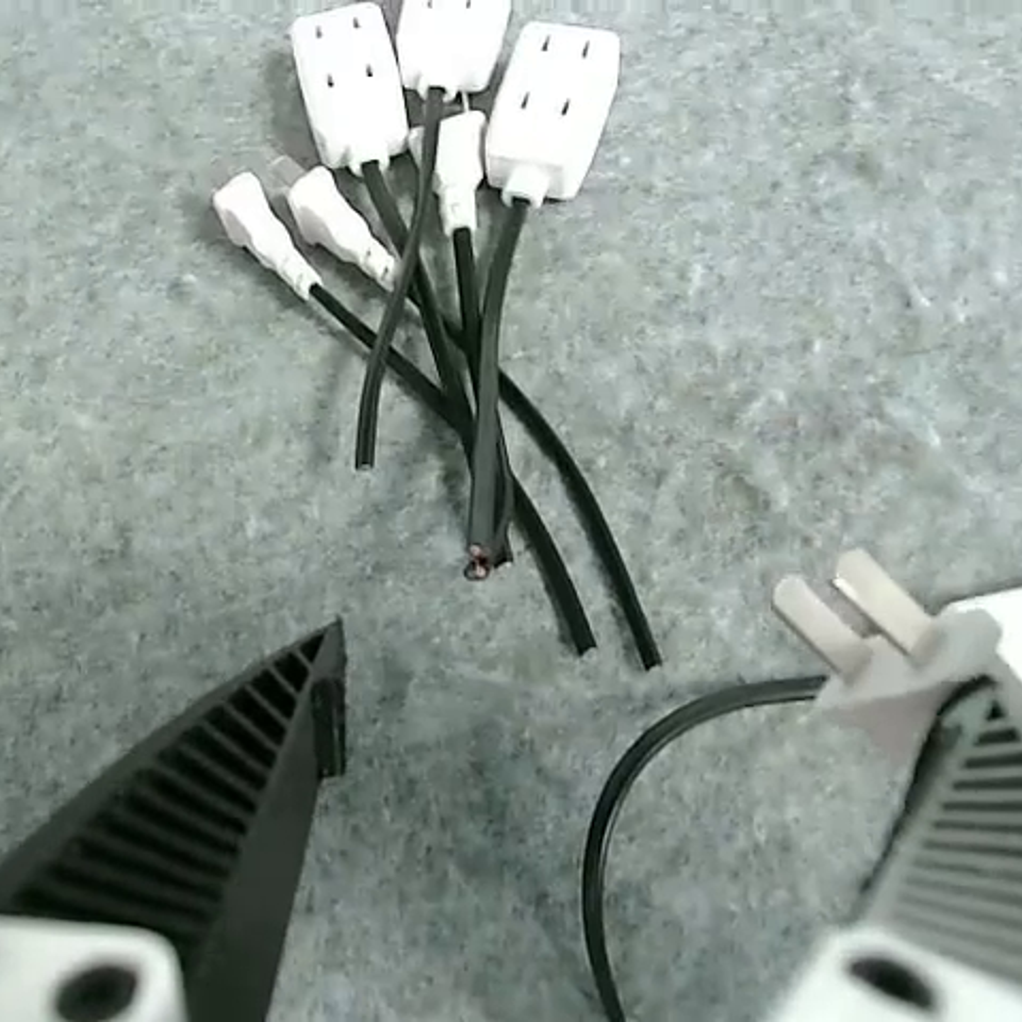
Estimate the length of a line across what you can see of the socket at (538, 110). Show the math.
Real span ≈ 3.1 cm
Edges: (496, 97), (601, 131)
Span in the image = sqrt((601 - 496)^2 + (131 - 97)^2) = 110 px
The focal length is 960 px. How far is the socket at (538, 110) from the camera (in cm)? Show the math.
Distance = focal length * real span / span in the image = 960 * 3.1 / 110 = 27.1 cm
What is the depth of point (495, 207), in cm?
27.8
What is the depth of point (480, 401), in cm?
23.9
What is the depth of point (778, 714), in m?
0.216
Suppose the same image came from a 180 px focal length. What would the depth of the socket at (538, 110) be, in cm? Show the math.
Distance = focal length * real span / span in the image = 180 * 3.1 / 110 = 5.1 cm
